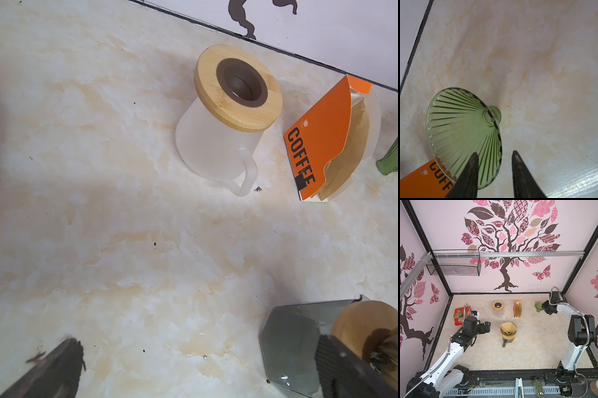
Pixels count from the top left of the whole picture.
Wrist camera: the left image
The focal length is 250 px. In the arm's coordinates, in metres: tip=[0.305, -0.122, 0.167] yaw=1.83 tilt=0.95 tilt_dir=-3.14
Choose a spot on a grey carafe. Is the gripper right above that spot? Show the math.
Grey carafe: at (288, 347)
Where the gripper would land: (138, 346)
Error right in the picture ≈ 0.135 m
Error up in the picture ≈ -0.003 m
Picture right, in the arm's axes = (cos(yaw), sin(yaw)) = (cos(1.83), sin(1.83)) = (-0.256, 0.967)
Picture up, in the arm's axes = (-sin(yaw), cos(yaw)) = (-0.967, -0.256)
Move = error right × picture right + error up × picture up = 0.135 × (-0.256, 0.967) + (-0.003) × (-0.967, -0.256) = (-0.032, 0.131) m
Goal = tip + move = (0.305, -0.122) + (-0.032, 0.131) = (0.273, 0.009) m
Length of the move = √((-0.032)² + 0.131²) = 0.135 m
Lined up (within 0.02 m)? 0.135 ≥ 0.02, so no
